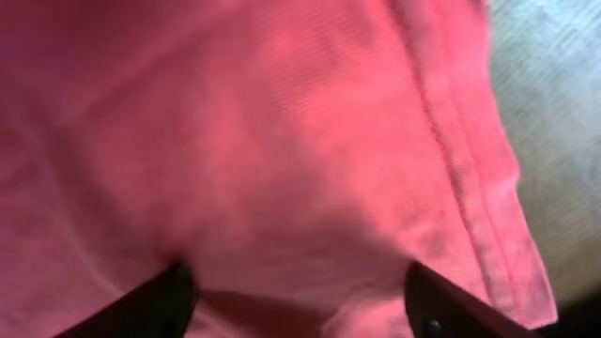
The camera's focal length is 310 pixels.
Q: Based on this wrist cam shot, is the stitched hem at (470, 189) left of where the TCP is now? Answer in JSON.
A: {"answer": false}
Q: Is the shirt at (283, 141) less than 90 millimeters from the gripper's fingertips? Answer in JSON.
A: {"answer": true}
